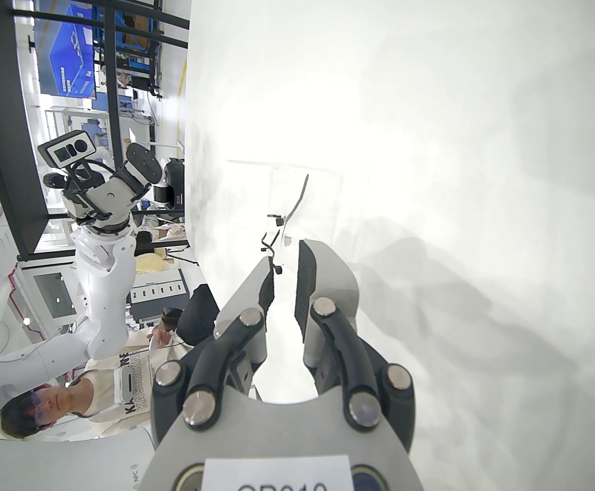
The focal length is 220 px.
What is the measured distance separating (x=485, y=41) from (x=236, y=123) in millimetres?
249

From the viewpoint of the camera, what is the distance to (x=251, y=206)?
260mm

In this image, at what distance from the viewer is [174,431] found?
5.5cm

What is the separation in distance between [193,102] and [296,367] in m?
0.460

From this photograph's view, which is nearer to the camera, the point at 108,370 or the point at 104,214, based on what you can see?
the point at 104,214

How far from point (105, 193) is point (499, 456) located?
1.514 feet

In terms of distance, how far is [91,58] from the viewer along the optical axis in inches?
104.21

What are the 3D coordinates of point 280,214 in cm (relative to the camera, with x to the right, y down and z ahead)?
(-0.8, -3.0, 21.1)

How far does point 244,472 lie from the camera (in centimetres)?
4.8

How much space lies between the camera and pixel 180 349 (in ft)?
3.402

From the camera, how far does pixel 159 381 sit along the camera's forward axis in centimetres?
6.7

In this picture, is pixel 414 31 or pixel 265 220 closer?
pixel 414 31

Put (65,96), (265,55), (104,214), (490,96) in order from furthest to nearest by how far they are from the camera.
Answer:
(65,96) > (104,214) > (265,55) > (490,96)

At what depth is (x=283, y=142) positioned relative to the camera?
195 millimetres

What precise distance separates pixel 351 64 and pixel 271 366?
29.3cm

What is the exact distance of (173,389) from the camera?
0.065 m

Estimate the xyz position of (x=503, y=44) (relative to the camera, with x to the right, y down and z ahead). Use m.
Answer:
(0.083, -0.079, 0.072)
